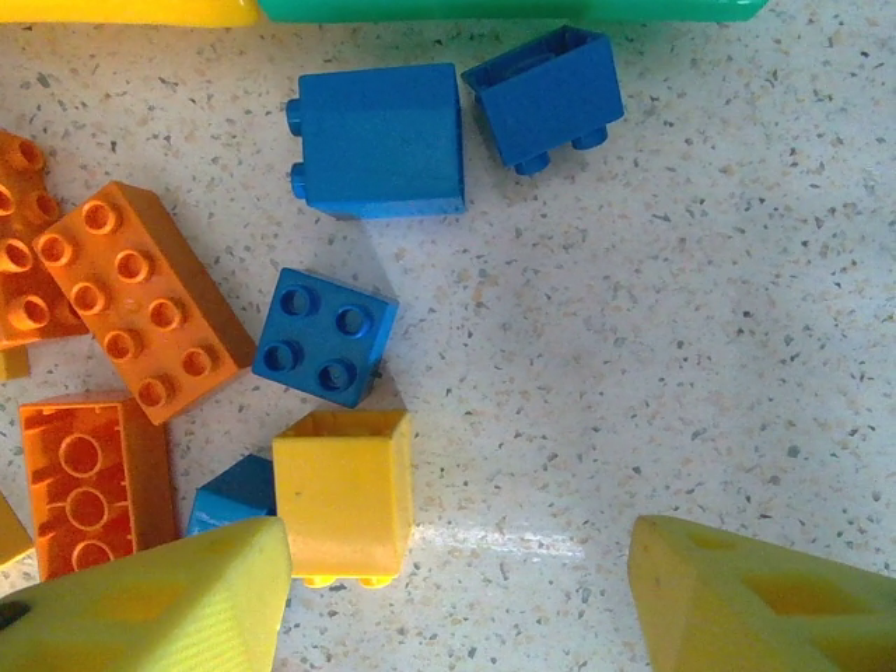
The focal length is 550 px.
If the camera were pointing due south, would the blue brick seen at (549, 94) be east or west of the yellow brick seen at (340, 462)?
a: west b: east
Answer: a
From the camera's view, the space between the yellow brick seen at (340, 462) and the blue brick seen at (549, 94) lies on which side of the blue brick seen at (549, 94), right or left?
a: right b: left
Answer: b
